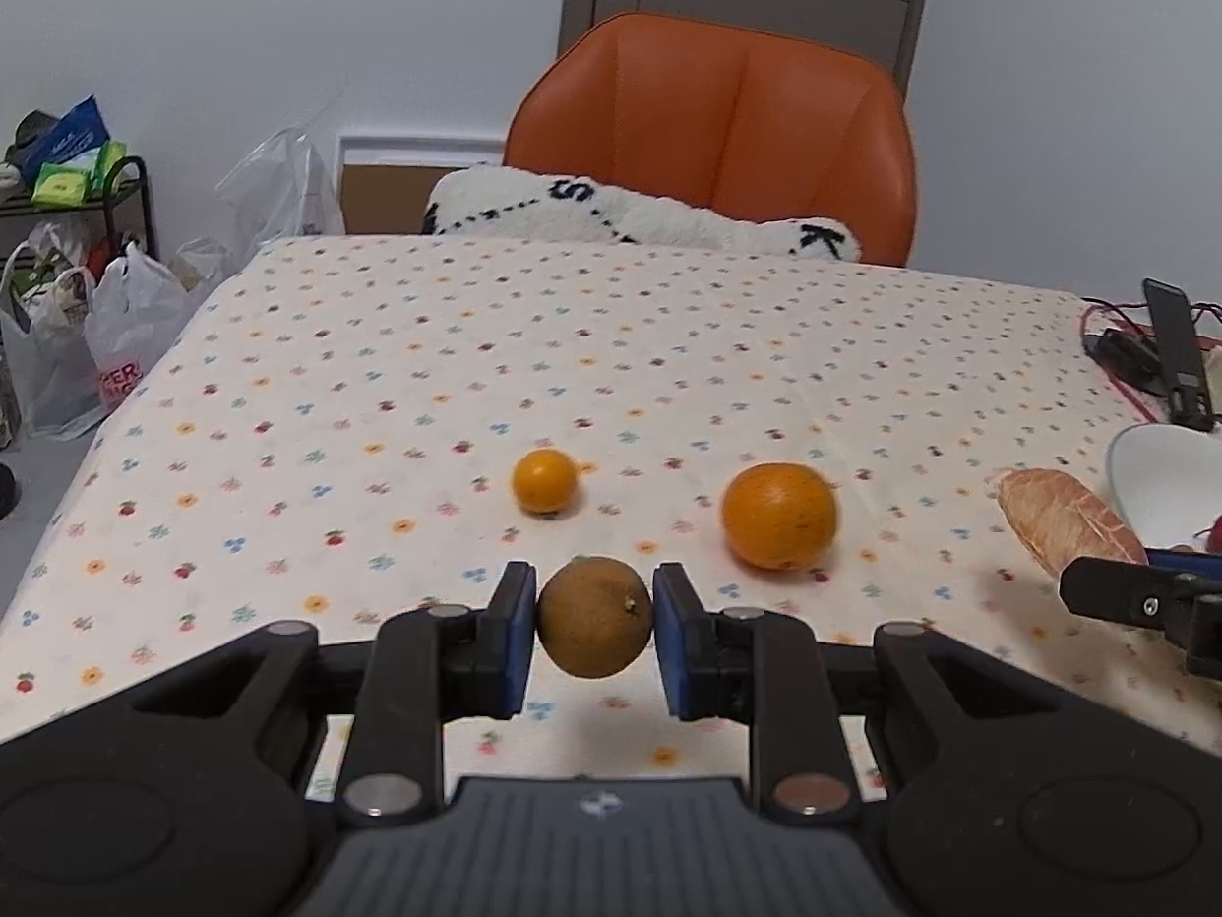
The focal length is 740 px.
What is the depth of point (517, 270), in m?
0.466
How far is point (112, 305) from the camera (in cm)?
117.9
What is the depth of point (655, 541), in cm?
27.0
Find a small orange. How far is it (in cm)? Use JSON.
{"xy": [778, 511], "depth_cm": 24.3}
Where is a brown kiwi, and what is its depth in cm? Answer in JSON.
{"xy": [592, 621], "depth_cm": 14.0}
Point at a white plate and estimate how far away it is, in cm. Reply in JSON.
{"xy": [1172, 479], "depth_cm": 30.9}
